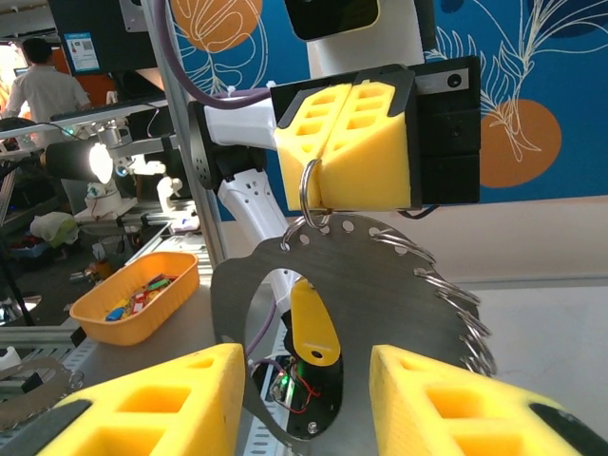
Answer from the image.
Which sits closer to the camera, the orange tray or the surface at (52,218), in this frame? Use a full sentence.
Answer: Out of the orange tray and the surface at (52,218), closest to the camera is the orange tray.
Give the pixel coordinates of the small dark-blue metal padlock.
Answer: I don't see any small dark-blue metal padlock in this image.
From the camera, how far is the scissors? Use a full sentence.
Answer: I can't find the scissors in this picture.
